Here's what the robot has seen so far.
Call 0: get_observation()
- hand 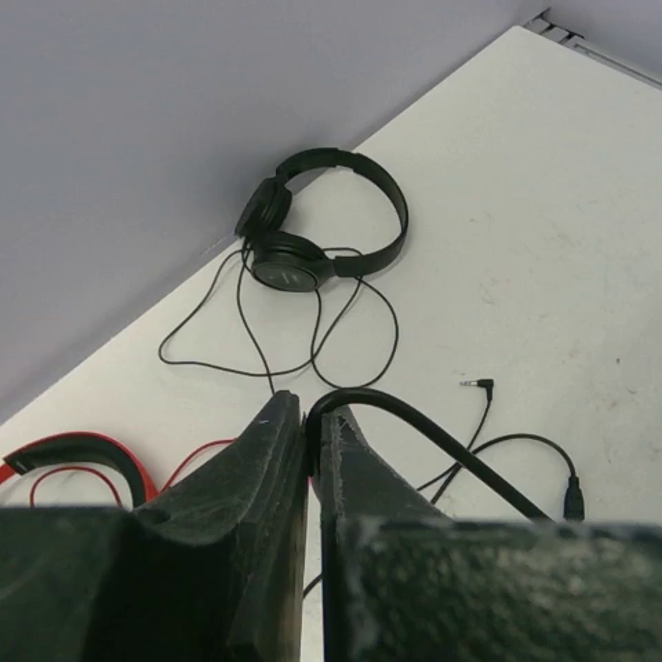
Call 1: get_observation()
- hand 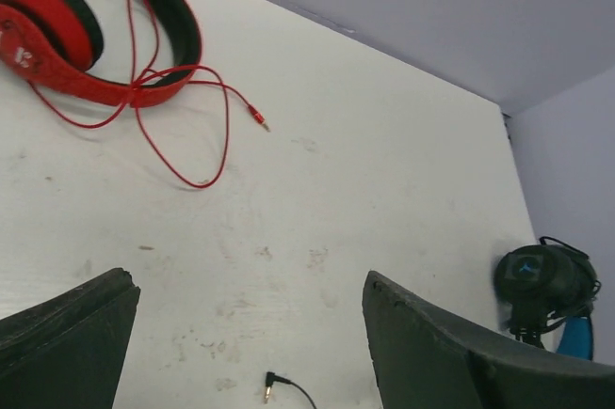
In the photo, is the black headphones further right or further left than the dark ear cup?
Right
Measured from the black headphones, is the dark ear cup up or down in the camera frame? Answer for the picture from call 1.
Up
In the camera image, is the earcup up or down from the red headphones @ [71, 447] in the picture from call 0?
Up
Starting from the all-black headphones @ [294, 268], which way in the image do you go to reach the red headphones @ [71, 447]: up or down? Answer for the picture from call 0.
Down
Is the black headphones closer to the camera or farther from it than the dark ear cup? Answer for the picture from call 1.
Farther
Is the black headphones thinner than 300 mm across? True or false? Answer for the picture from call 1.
True
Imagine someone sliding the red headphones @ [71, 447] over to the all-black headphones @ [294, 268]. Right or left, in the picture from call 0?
Right
